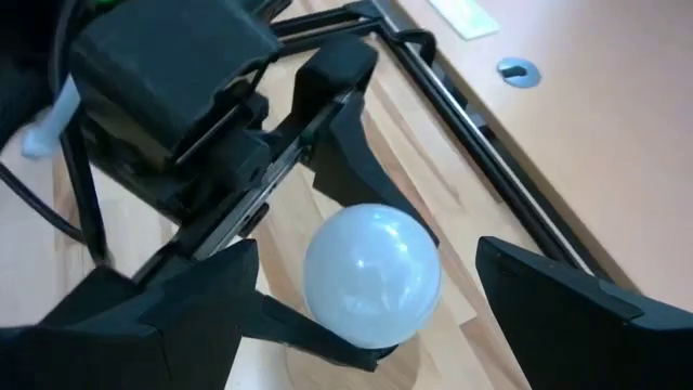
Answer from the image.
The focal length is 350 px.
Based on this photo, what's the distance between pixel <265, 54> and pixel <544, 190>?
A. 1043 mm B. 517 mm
B
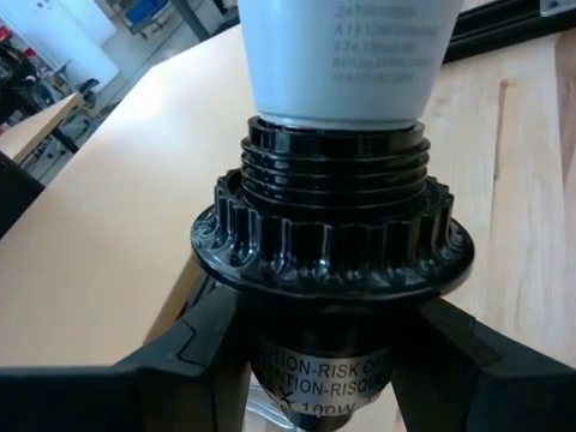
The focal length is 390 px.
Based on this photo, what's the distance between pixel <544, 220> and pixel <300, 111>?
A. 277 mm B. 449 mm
A
